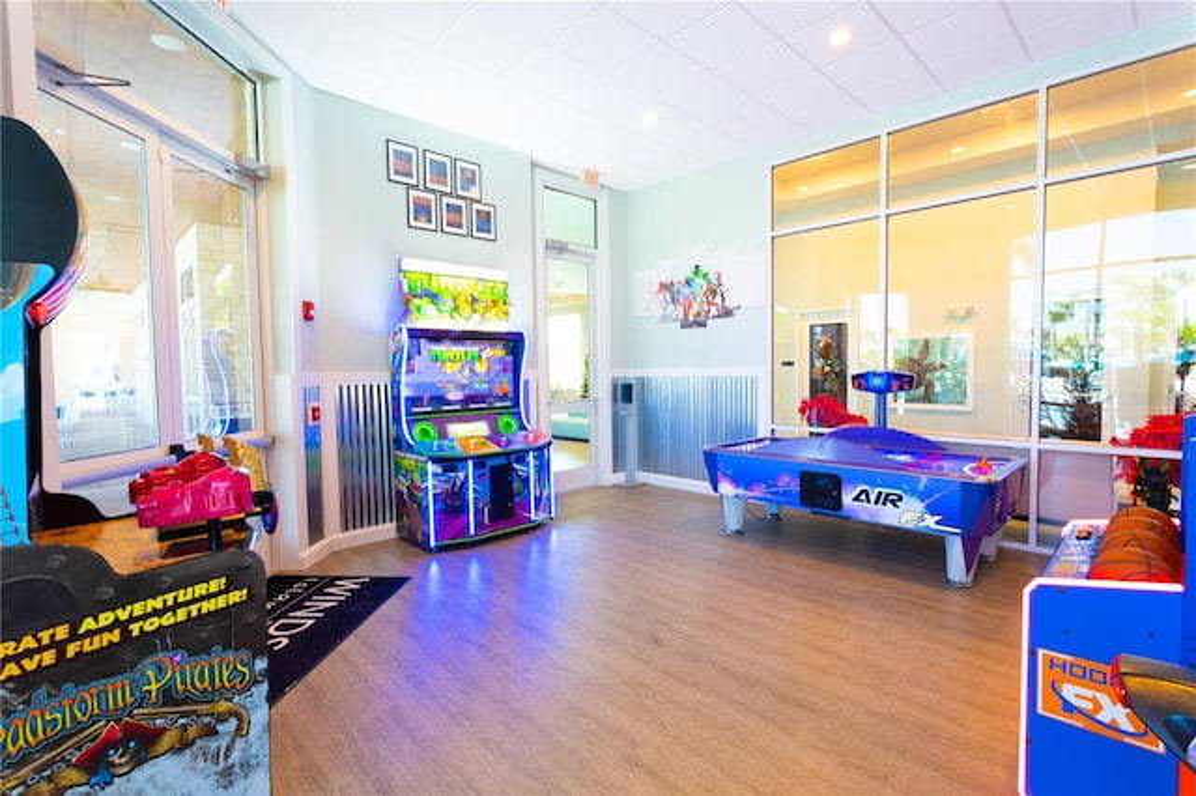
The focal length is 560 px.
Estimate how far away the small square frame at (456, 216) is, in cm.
472.7
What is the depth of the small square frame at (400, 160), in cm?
437.1
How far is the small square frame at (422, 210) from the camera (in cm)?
451.2
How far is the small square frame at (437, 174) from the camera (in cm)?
460.4
